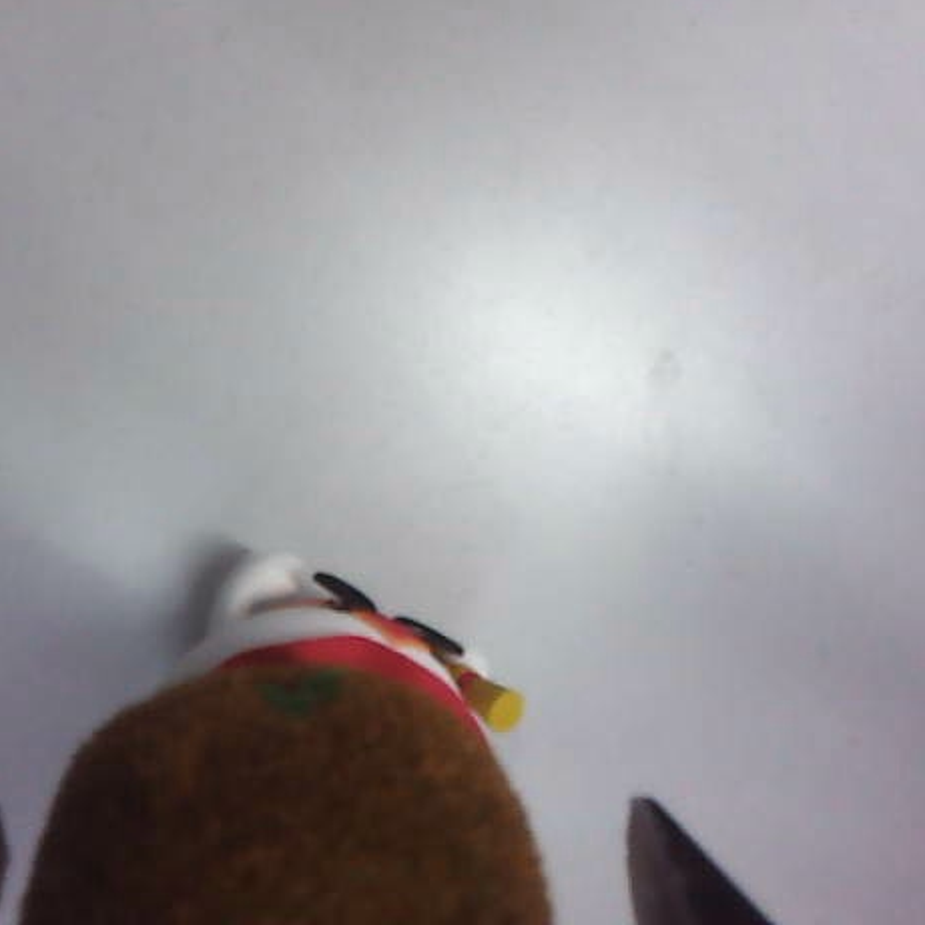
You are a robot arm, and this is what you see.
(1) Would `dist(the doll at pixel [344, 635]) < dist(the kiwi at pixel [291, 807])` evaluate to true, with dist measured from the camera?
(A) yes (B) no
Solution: B
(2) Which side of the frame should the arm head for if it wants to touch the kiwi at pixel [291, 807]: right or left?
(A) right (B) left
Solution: B
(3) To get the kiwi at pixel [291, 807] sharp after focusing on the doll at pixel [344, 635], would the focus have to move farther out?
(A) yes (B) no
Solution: B
